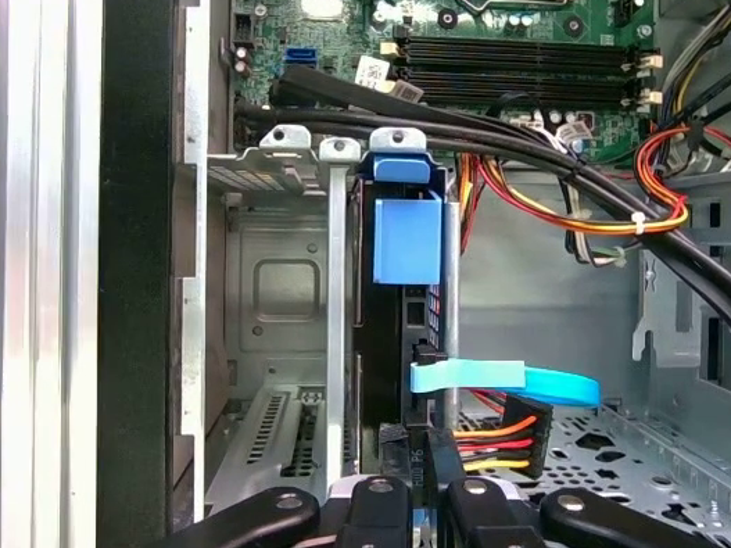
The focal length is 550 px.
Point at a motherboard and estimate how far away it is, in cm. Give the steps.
Pixel: (454, 0)
Opposite edges: (232, 26), (652, 26)
Apparent size = 652 - 232 = 420 px
True size ≈ 24.4 cm
Depth = focal length * true size / apparent size = 550 * 24.4 / 420 = 32.0 cm
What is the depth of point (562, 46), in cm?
31.4
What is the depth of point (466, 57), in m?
0.31
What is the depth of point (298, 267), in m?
0.32
